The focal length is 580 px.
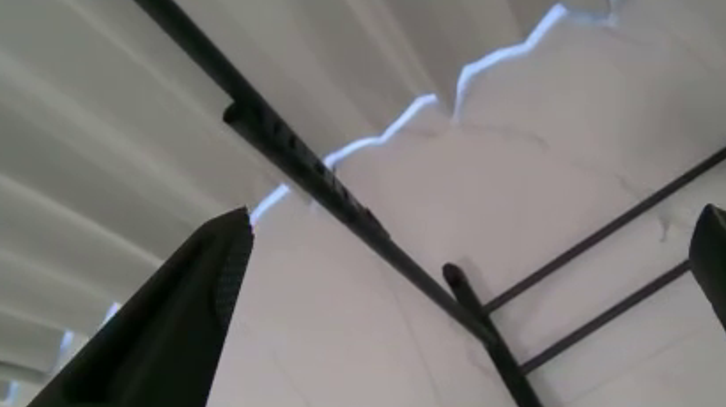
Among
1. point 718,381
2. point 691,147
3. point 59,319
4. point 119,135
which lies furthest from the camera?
point 59,319

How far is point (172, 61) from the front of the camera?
1.12 metres

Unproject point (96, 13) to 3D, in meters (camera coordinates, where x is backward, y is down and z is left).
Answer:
(-1.018, -0.313, 0.437)

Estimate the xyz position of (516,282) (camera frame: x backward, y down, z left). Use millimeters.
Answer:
(-1097, 154, -301)

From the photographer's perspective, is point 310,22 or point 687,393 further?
point 310,22

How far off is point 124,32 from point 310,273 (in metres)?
0.63

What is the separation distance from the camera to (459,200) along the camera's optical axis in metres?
1.26

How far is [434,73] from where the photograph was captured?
135.0 cm

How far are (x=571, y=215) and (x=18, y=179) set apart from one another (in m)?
1.08

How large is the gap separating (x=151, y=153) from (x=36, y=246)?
320 millimetres

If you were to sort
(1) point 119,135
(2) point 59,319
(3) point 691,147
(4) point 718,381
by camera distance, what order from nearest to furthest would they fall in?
(4) point 718,381
(3) point 691,147
(1) point 119,135
(2) point 59,319

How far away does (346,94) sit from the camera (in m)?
1.36

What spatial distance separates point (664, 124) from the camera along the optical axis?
1111 mm

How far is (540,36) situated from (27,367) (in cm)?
155.6

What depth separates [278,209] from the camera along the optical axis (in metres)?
1.52

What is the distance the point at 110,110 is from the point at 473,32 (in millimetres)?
798

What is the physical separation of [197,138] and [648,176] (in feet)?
3.08

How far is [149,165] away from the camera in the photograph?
4.380 ft

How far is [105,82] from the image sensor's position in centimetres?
114.8

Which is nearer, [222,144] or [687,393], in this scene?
[687,393]

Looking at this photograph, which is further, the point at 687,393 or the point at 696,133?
the point at 696,133

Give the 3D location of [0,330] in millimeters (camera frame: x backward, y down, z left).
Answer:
(-1448, 307, 865)

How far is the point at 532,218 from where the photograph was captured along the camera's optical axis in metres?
1.15
